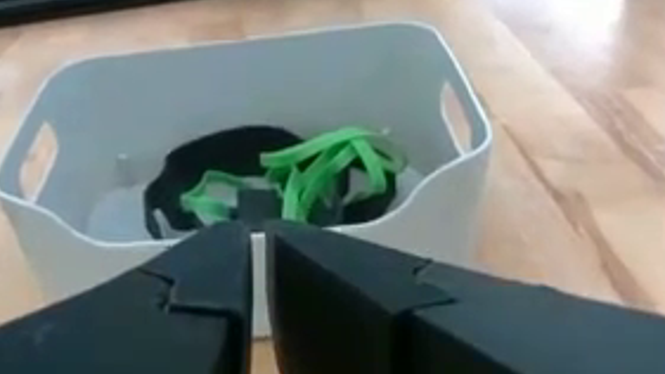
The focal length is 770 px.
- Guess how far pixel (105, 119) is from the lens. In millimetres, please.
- Estimated at 395 mm.
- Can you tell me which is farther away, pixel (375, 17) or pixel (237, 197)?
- Pixel (375, 17) is more distant.
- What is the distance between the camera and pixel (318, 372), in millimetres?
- It's roughly 88 mm from the lens.
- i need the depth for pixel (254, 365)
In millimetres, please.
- Looks like 313 mm.
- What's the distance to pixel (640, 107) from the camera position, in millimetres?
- Maybe 465 mm.
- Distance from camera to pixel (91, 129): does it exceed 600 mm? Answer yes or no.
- No
